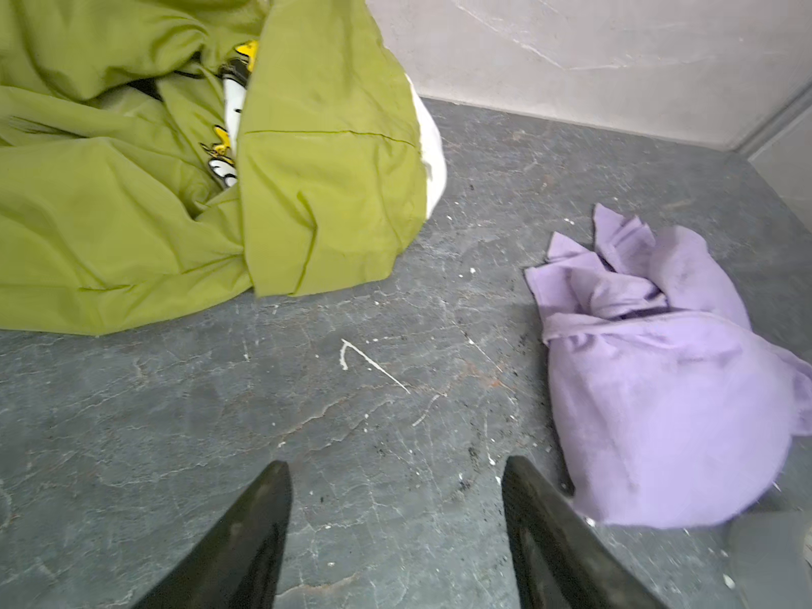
Robot, how far forward along the approach axis is the cloth @ (660, 379) from your fingertips (cm)?
Answer:
12.9 centimetres
Does the cloth @ (660, 379) lie left or right of the jaws?
Answer:
Right
